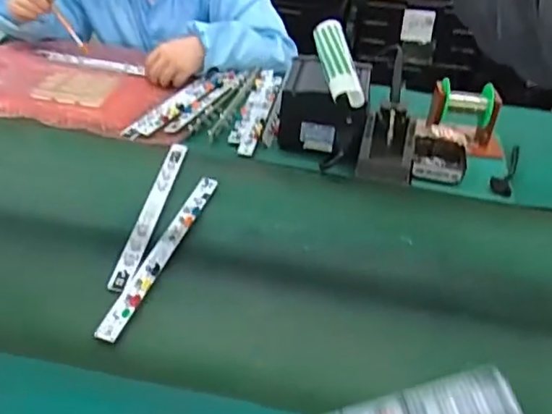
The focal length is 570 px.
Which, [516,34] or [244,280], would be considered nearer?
[516,34]

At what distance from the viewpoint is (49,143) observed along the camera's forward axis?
32.54 inches

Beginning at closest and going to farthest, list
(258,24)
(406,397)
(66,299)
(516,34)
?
(516,34) → (406,397) → (66,299) → (258,24)

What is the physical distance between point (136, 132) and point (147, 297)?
0.337 metres

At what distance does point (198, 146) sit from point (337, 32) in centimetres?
28.9

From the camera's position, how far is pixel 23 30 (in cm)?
108.5

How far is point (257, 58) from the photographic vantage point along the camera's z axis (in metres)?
1.054

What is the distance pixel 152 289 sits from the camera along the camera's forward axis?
0.610m

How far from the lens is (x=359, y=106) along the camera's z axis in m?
0.786

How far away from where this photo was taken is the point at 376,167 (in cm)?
82.2

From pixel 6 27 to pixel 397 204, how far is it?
82.3 centimetres

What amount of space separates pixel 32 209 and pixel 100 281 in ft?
0.559

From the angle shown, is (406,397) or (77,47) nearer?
(406,397)

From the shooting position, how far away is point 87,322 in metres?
0.578

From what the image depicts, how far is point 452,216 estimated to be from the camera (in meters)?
0.765

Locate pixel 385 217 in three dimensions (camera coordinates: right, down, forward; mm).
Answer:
(146, 14, 757)

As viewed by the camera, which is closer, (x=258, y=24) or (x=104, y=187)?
(x=104, y=187)

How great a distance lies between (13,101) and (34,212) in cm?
28.1

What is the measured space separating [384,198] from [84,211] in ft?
1.309

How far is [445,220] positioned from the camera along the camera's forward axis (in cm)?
75.7

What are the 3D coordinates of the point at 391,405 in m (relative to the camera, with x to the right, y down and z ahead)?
(0.078, 0.134, 0.381)

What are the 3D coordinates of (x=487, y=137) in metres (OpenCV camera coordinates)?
(0.334, -0.111, 0.894)

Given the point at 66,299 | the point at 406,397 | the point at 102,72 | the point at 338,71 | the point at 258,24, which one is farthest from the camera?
the point at 258,24
